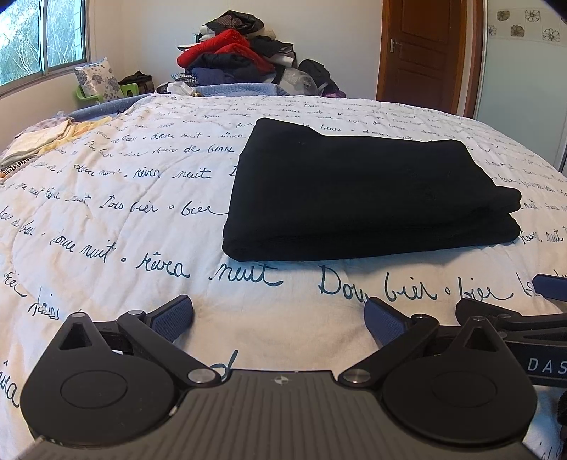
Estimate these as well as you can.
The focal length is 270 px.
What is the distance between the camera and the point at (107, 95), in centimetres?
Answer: 161
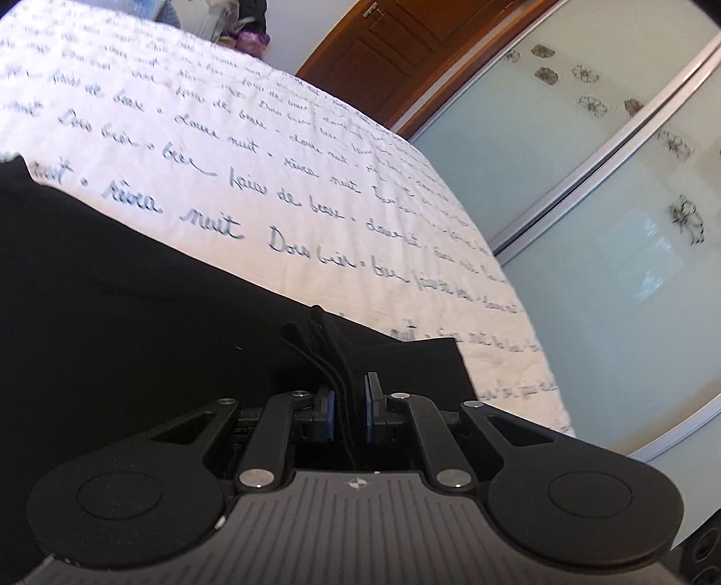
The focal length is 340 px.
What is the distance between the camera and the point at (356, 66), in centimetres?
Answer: 190
